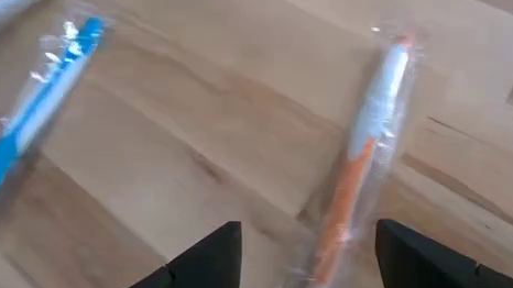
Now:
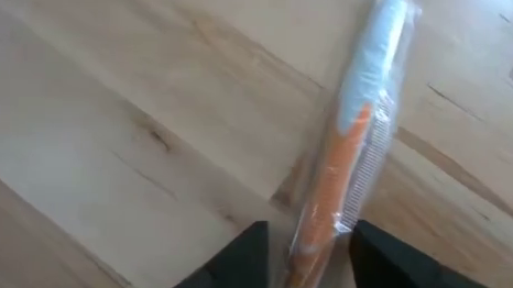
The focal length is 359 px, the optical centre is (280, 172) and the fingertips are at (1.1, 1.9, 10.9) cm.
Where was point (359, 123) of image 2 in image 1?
[366, 152]
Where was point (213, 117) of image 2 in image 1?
[251, 155]
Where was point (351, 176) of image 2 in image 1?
[358, 194]
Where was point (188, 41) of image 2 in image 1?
[235, 101]
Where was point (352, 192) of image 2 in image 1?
[359, 207]
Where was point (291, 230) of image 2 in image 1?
[312, 240]
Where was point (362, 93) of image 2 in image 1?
[369, 129]
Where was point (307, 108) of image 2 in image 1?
[325, 143]
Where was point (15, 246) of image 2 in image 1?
[119, 254]
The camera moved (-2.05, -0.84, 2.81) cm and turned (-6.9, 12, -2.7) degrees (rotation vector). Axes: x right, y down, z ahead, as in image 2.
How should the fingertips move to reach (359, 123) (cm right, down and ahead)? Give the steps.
Same point in image 1: (366, 152)
Lens distortion: small
With the camera's turn undone = (366, 152) rotated by (6.9, -12, 2.7) degrees = (292, 111)
Shift in x = 292 - 359 = -67 px
Pixels from centre = 292 - 280 = 12 px
Depth = (focal length * move right - pixels from centre * move ahead) / shift = (359 * (-2.05) - 12 * 2.81) / (-67) = (-735.95 - 33.72) / (-67) = -769.67 / (-67) = 11.5 cm
Right of the camera = (x - centre x) * depth / focal length = (359 - 280) * 11.5 / 359 = 2.5 cm
Down from the camera = (y - centre y) * depth / focal length = (123 - 172) * 11.5 / 359 = -1.6 cm
From the fingertips = (right, down, depth) - fingertips = (2.5, -1.6, 11.5) - (1.1, 1.9, 10.9) = (1.4, -3.5, 0.6) cm
If I closed now, would that point be between the fingertips? no
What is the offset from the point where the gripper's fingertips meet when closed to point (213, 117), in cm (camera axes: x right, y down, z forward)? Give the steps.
Same point in image 1: (251, 155)
Lens distortion: small
With the camera's turn undone = (251, 155) rotated by (6.9, -12, 2.7) degrees = (174, 106)
Shift in x = 174 - 213 = -39 px
Pixels from centre = 174 - 280 = -106 px
Depth = (focal length * move right - pixels from centre * move ahead) / shift = (359 * (-2.05) - (-106) * 2.81) / (-39) = (-735.95 - (-297.86)) / (-39) = -438.09 / (-39) = 11.2 cm
Right of the camera = (x - centre x) * depth / focal length = (213 - 280) * 11.2 / 359 = -2.1 cm
Down from the camera = (y - centre y) * depth / focal length = (117 - 172) * 11.2 / 359 = -1.7 cm
From the fingertips = (right, down, depth) - fingertips = (-2.1, -1.7, 11.2) - (1.1, 1.9, 10.9) = (-3.2, -3.6, 0.3) cm
If I closed now, would that point be between the fingertips? no
